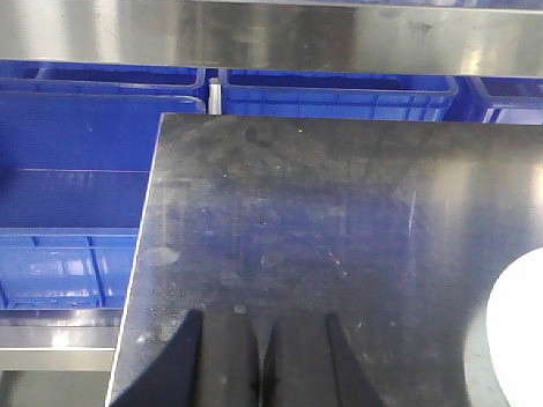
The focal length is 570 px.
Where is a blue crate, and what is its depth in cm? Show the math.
Location: (19, 189)
Edge pixels: (41, 308), (48, 94)
Apparent size = sqrt((48 - 41)^2 + (308 - 94)^2) = 214 px
Physical size: about 34.2 cm
Depth = focal length * physical size / apparent size = 570 * 34.2 / 214 = 91.1 cm
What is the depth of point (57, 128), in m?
0.955
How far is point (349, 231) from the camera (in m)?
0.403
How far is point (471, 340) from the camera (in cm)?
34.5
